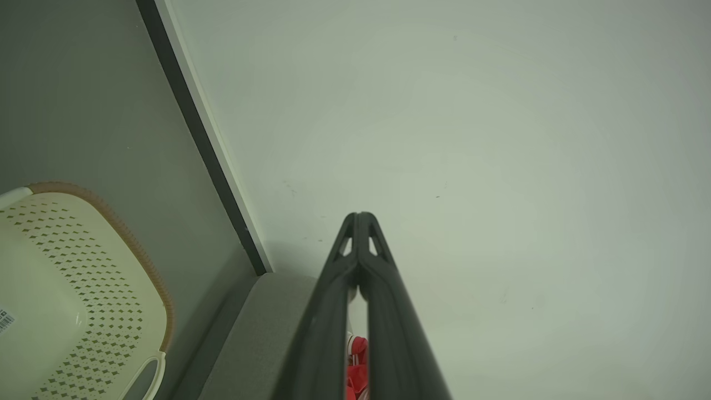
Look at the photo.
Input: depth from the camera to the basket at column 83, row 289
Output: 371 millimetres
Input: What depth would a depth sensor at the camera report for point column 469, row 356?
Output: 970 millimetres
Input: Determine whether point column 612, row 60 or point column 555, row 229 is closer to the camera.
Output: point column 612, row 60
